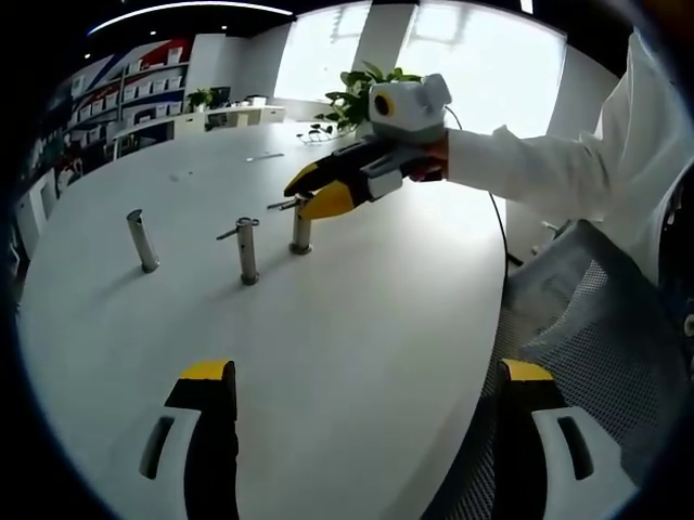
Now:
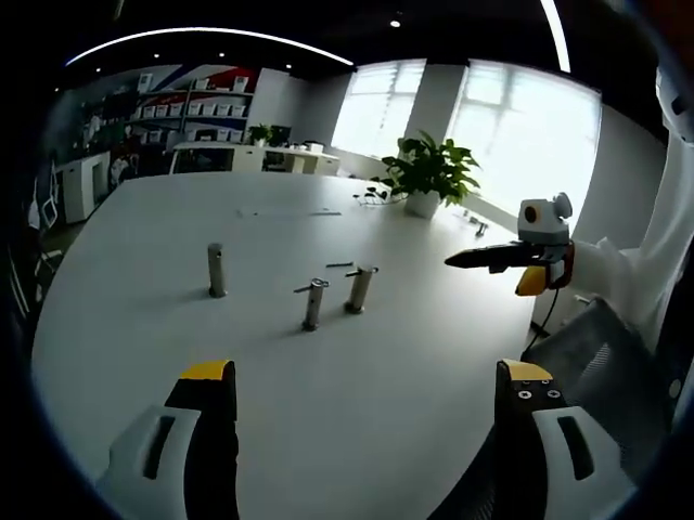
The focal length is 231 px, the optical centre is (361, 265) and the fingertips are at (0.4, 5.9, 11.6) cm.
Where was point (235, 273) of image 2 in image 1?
[167, 240]
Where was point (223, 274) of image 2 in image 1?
[150, 242]
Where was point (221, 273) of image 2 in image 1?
[147, 242]
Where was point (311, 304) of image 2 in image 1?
[243, 251]
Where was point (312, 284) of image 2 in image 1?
[238, 225]
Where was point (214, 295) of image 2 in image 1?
[146, 269]
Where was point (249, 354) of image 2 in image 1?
[189, 322]
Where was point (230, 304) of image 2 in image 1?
[164, 276]
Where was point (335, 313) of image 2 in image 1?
[279, 258]
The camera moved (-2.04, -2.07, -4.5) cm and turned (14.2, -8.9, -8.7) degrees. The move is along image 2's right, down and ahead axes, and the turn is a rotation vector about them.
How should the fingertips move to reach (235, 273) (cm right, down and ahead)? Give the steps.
Match in image 1: (167, 240)
Lens distortion: too large to triangulate
Depth ≈ 29.6 cm
Right of the camera ≈ -18.1 cm
Down from the camera ≈ 1.2 cm
From the fingertips = (right, down, depth) - fingertips = (-18.1, 1.2, 29.6) - (0.4, 5.9, 11.6) = (-18.5, -4.7, 18.0) cm
Would the fingertips close on that exact spot? no
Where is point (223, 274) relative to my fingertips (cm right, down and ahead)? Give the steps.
Match in image 1: (150, 242)
Lens distortion: too large to triangulate
Depth ≈ 24.3 cm
Right of the camera ≈ -16.7 cm
Down from the camera ≈ 1.1 cm
From the fingertips = (right, down, depth) - fingertips = (-16.7, 1.1, 24.3) - (0.4, 5.9, 11.6) = (-17.1, -4.8, 12.7) cm
Would the fingertips close on that exact spot? no
